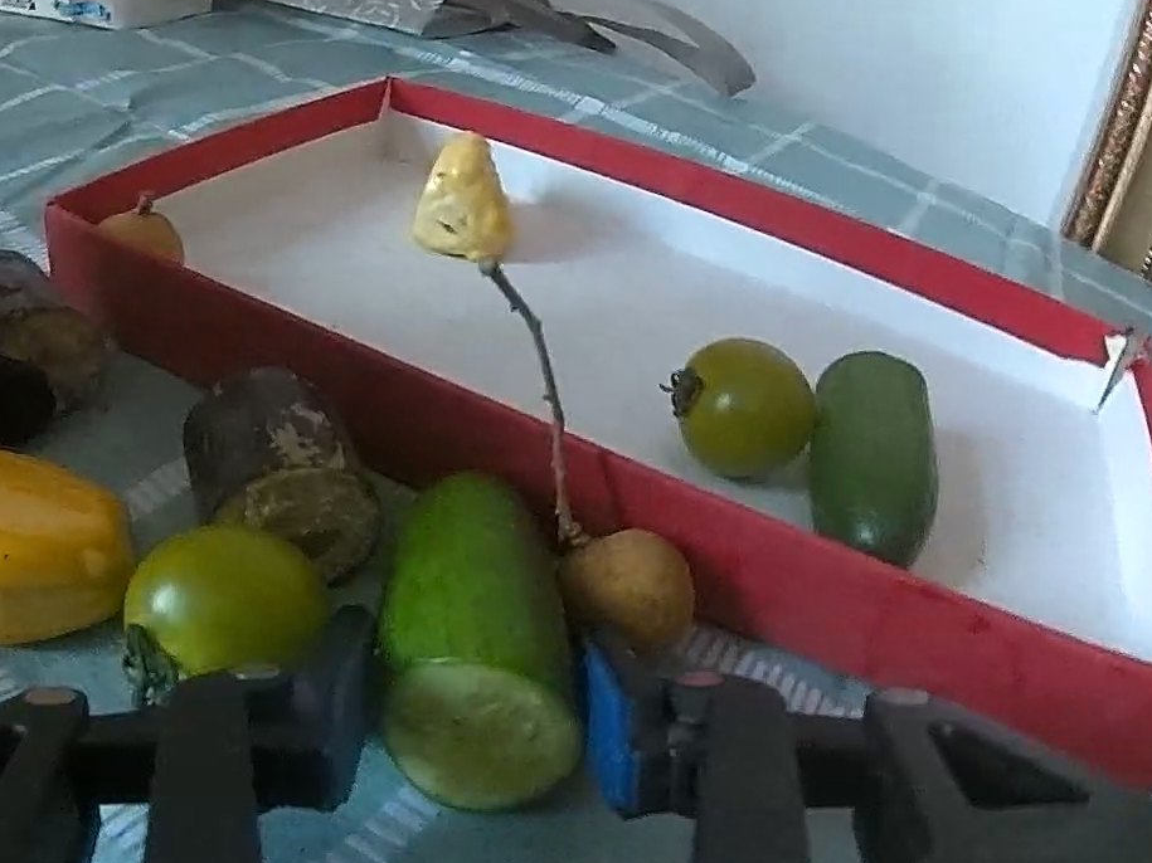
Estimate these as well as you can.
If you tore the picture into two strips with a vertical tear separating the green tomato at <744, 406> from the cucumber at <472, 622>, which strip would the green tomato at <744, 406> be on, the right or left strip?
right
If the green tomato at <744, 406> and the cucumber got mixed up and traded places, where would the cucumber sit relative to the green tomato at <744, 406> afterward, right or left?
right
If this photo were turned upside down, which would then appear higher in it: the cucumber or the green tomato at <744, 406>?
the cucumber
Working up from the photo's lower edge, would the cucumber be met later than the green tomato at <744, 406>?
no
Seen through the back of a slide of this image, which side holds the red box at <1122, 712>, left or right?
left
